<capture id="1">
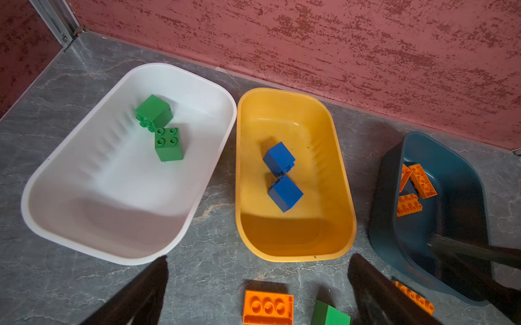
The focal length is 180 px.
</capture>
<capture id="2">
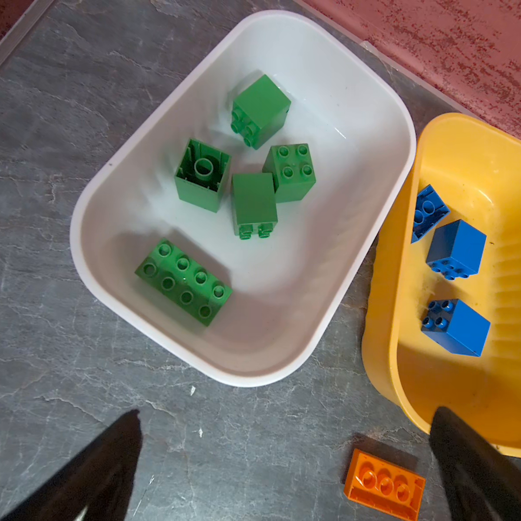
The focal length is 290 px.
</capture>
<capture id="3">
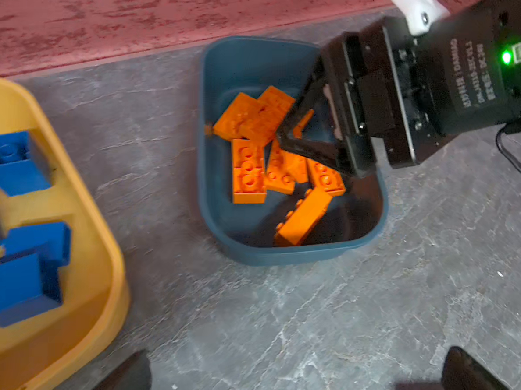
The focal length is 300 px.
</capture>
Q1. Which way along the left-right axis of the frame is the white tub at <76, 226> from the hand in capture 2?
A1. left

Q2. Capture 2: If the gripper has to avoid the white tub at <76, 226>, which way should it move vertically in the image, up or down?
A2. down

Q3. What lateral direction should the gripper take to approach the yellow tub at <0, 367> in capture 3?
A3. left

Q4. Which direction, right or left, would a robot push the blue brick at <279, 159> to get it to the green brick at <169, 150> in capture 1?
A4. left

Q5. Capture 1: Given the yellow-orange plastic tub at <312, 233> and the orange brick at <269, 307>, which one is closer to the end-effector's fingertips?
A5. the orange brick

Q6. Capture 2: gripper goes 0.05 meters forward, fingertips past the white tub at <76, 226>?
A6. no

